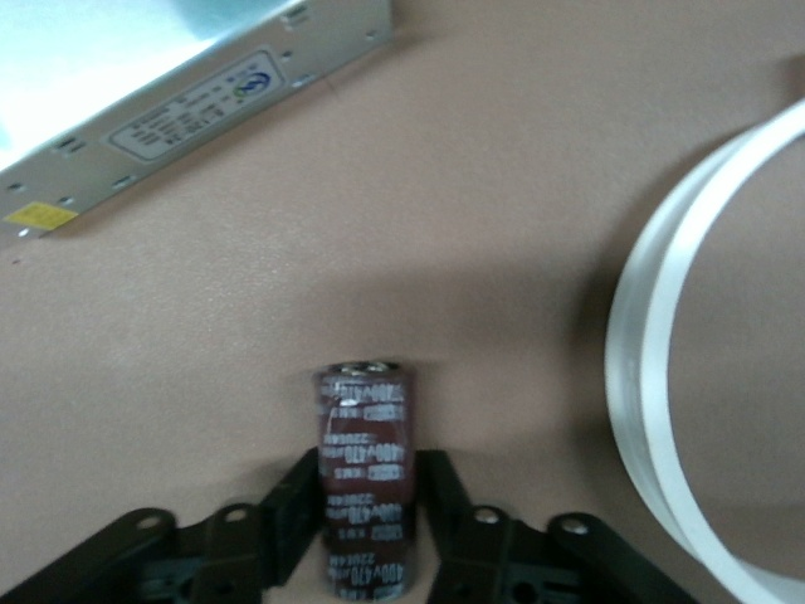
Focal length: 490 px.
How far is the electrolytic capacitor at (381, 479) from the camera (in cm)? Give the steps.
Physical size: about 2.5 cm
Endpoints: (323, 483), (414, 478)
Size in the image = sqrt((414 - 323)^2 + (483 - 478)^2) = 91 px
Distance = focal length * physical size / size in the image = 490 * 2.5 / 91 = 13.5 cm
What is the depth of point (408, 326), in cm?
15.4
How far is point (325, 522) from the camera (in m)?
0.114
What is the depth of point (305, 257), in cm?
15.4
